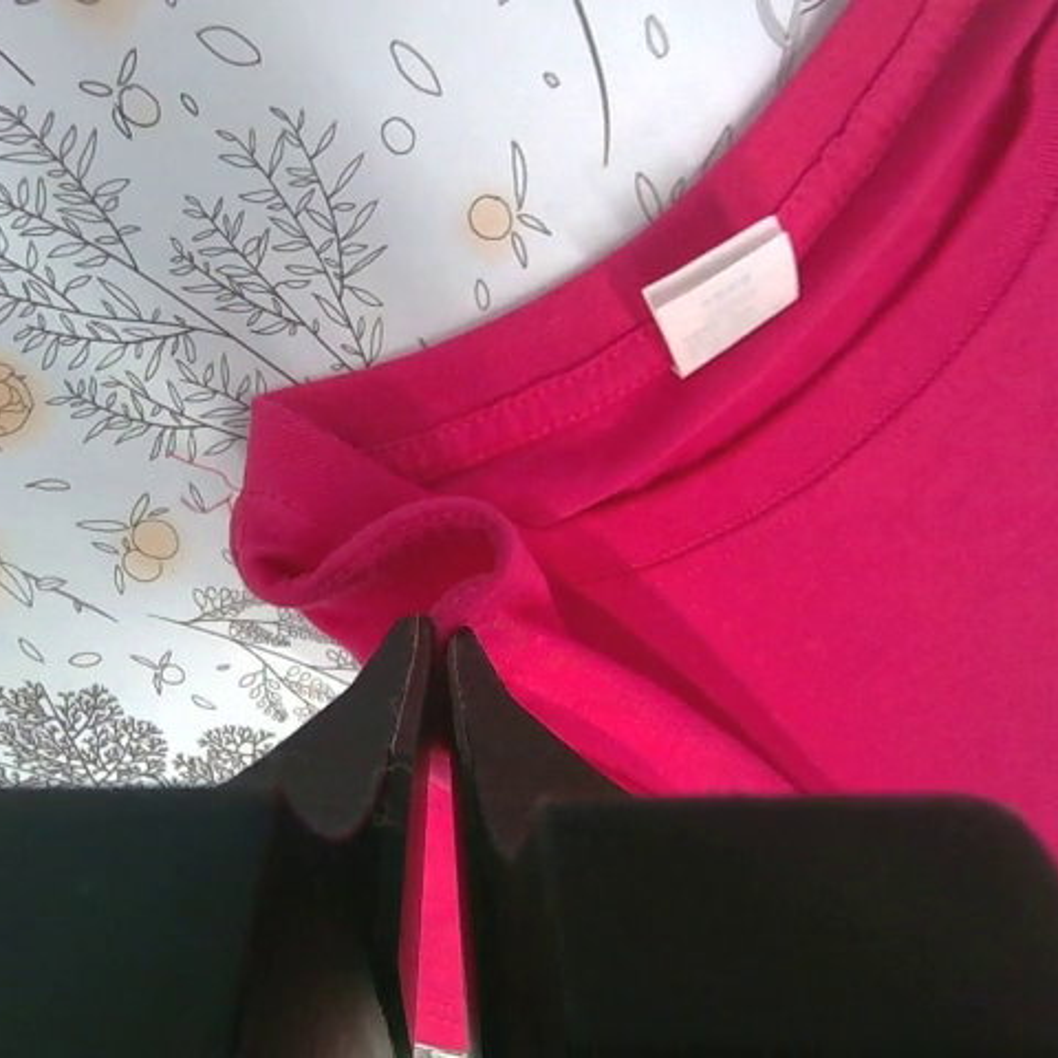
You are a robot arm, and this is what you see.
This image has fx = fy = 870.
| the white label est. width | 2.6 cm |
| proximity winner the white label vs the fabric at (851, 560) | the white label |
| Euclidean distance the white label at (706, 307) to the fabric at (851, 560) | 8.7 cm |
